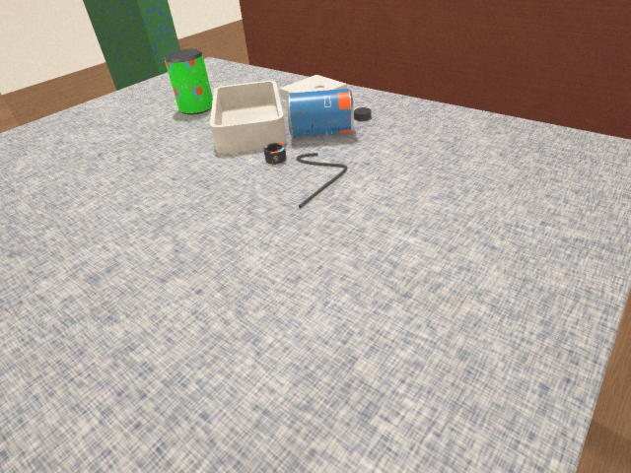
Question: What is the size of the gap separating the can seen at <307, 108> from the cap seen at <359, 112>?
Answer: 1.9 cm

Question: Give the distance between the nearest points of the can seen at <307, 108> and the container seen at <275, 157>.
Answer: 3.9 cm

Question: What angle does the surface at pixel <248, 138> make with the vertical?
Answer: 0 degrees

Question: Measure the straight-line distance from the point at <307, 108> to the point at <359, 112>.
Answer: 12.8 cm

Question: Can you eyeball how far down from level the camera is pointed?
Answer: 39 degrees

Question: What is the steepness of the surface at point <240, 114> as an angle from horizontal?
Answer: 0 degrees

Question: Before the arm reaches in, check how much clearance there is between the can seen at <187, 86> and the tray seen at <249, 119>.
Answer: 2.4 cm

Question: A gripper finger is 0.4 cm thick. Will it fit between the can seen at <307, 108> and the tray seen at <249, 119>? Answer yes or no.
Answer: yes

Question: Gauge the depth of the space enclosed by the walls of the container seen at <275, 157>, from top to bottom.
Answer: 1.9 cm

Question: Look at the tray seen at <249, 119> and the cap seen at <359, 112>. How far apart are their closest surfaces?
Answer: 13.3 cm

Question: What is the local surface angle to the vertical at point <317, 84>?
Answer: 88 degrees

